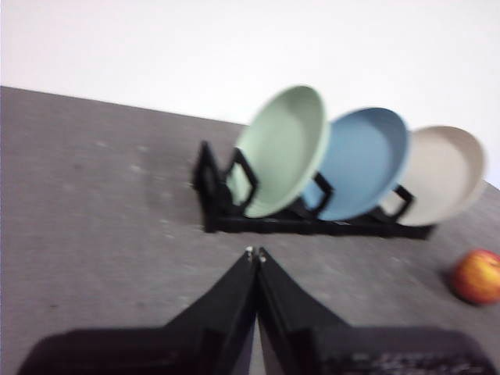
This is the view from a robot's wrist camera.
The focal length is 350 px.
The camera is separated from the rack at (312, 223) by twenty-one inches.
Along the tool axis, the green plate at (285, 148) sits beyond the tool tip by fifteen inches.
For the fingers to line up with the rack at (312, 223), the hand should shift three inches to the right.
Relative to the gripper, the green plate at (285, 148) is on the right.
